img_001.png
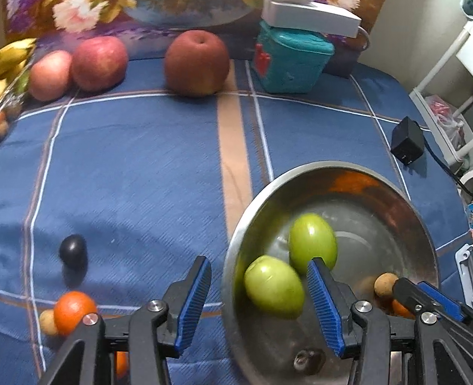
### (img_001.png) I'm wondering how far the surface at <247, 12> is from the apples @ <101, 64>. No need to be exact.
19 cm

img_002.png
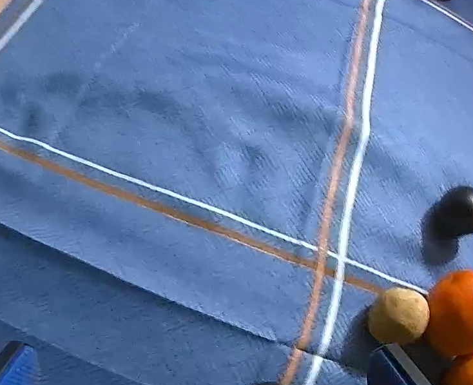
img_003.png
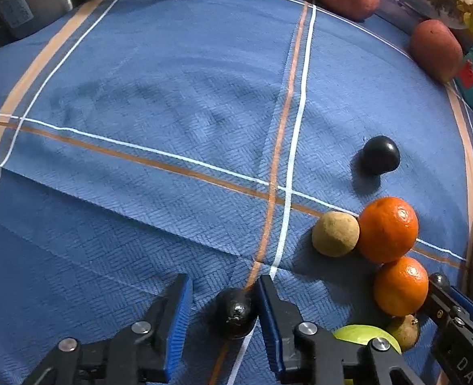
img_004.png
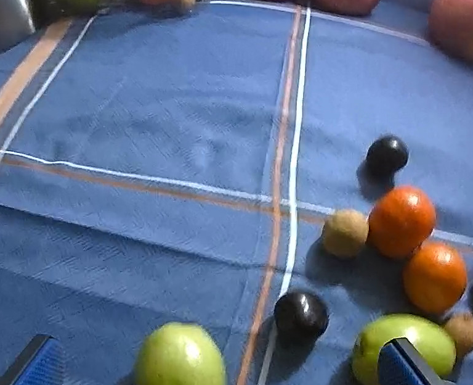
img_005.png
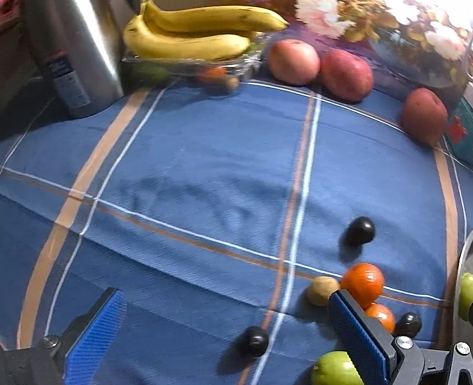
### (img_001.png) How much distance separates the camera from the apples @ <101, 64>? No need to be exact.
20 cm

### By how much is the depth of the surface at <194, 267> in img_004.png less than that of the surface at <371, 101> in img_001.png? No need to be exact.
13 cm

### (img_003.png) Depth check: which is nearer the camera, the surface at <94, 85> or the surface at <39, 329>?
the surface at <39, 329>

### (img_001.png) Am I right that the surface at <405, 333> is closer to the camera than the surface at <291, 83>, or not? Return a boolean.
true

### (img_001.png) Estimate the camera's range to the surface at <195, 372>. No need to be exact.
13 cm

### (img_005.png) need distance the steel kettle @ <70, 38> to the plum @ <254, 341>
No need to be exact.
35 cm

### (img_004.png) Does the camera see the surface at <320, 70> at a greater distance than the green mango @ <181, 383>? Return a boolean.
true

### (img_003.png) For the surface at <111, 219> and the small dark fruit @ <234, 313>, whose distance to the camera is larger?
the surface at <111, 219>

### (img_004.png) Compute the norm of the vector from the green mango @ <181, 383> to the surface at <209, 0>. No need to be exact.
33 cm

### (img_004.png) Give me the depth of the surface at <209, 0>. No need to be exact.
34 cm

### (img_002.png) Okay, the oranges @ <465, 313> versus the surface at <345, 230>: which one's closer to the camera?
the oranges @ <465, 313>

